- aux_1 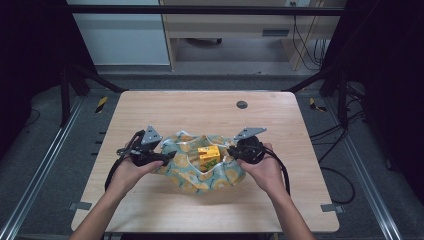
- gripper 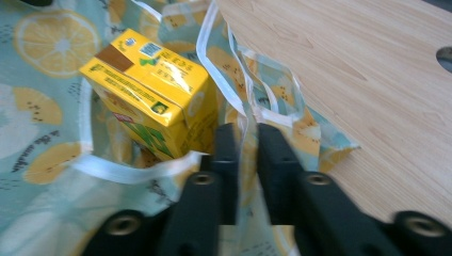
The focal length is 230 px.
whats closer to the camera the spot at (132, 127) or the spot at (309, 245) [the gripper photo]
the spot at (309, 245)
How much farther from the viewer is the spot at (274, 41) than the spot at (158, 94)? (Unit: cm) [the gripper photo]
17.3 cm
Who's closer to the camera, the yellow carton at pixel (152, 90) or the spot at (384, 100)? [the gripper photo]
the yellow carton at pixel (152, 90)
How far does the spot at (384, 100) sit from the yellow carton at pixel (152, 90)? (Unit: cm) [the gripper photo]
24.1 cm
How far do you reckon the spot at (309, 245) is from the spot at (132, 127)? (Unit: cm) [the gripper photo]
12.8 cm
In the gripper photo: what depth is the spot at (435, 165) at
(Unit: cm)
20.8 cm
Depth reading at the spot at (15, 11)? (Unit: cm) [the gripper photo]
16.2 cm
